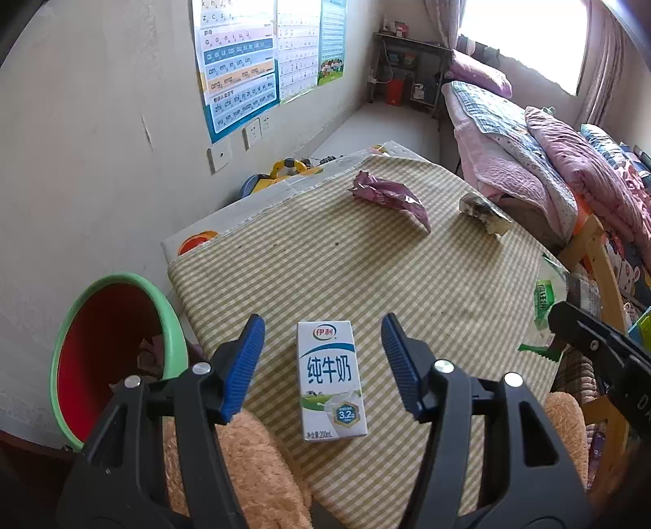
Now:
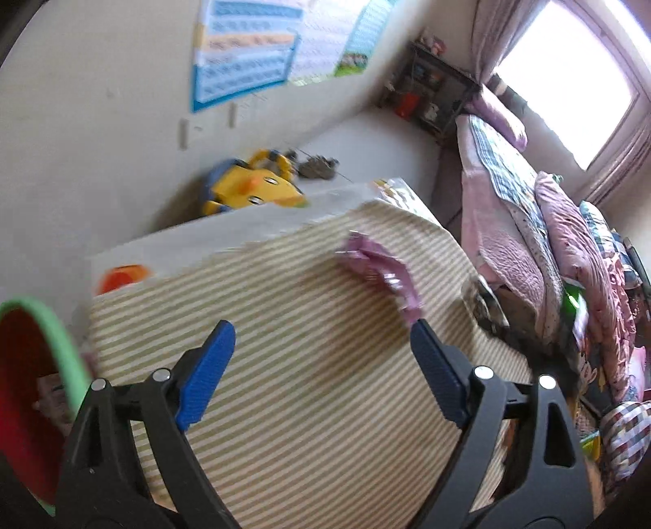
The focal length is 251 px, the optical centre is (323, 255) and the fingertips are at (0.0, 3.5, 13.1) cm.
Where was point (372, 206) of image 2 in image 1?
[371, 160]
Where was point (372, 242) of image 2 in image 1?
[375, 178]
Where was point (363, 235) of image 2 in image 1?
[366, 173]
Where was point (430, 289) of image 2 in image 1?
[434, 204]
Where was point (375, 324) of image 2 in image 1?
[394, 229]
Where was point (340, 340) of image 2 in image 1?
[369, 242]
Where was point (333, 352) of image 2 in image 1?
[365, 250]
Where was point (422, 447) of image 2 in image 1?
[466, 319]
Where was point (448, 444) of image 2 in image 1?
[490, 319]
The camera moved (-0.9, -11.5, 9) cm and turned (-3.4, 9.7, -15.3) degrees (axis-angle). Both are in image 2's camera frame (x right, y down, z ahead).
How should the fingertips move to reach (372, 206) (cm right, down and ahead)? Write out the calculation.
Same point in image 1: (371, 160)
Lens distortion: too large to triangulate
Depth by eye ~ 36.4 cm
Right of the camera ~ 7.3 cm
Down from the camera ~ -7.2 cm
Offset = (right, down, depth) - fingertips = (7.3, -7.2, 36.4) - (0.0, 3.5, 13.1) = (7.3, -10.7, 23.3) cm
Would closing now pinch that exact spot? no
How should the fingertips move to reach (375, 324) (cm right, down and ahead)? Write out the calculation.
Same point in image 1: (394, 229)
Lens distortion: small
Corrected for the turn = (394, 229) rotated by (3.4, -9.7, 15.3) degrees = (357, 229)
Shift in y = 229 - 324 = -95 px
Pixels from centre = 229 - 255 = -26 px
Depth = (focal length * move down - pixels from centre * move ahead) / shift = (251 * (-11.5) - (-26) * 9) / (-95) = (-2886.5 - (-234)) / (-95) = -2652.5 / (-95) = 27.9 cm
Right of the camera ~ 6.0 cm
Down from the camera ~ 8.0 cm
Offset = (right, down, depth) - fingertips = (6.0, 8.0, 27.9) - (0.0, 3.5, 13.1) = (6.0, 4.5, 14.8) cm
Would closing now pinch that exact spot? no
